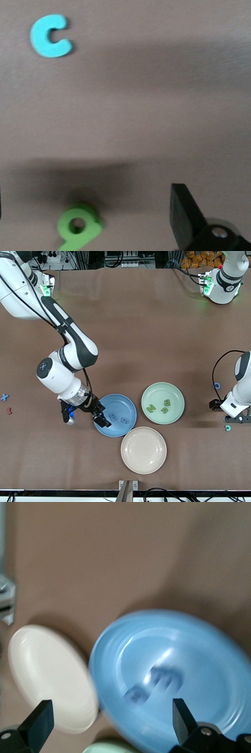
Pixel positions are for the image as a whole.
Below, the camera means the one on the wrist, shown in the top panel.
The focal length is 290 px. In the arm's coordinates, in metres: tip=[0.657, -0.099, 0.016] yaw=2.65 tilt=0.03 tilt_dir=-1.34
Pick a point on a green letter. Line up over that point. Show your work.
Green letter: at (77, 228)
Spot straight below the gripper: (88, 183)
Gap right in the picture ≈ -0.008 m
Gap up in the picture ≈ -0.030 m
Picture right, in the arm's axes = (cos(yaw), sin(yaw)) = (cos(2.65), sin(2.65)) = (-0.882, 0.472)
Picture up, in the arm's axes = (-sin(yaw), cos(yaw)) = (-0.472, -0.882)
Move = gap right × picture right + gap up × picture up = -0.008 × (-0.882, 0.472) + (-0.030) × (-0.472, -0.882) = (0.021, 0.023) m
Target = tip + move = (0.657, -0.099) + (0.021, 0.023) = (0.678, -0.076) m
Length of the move = √(0.021² + 0.023²) = 0.031 m
Lined up before moving (within 0.02 m)? 0.031 ≥ 0.02, so no
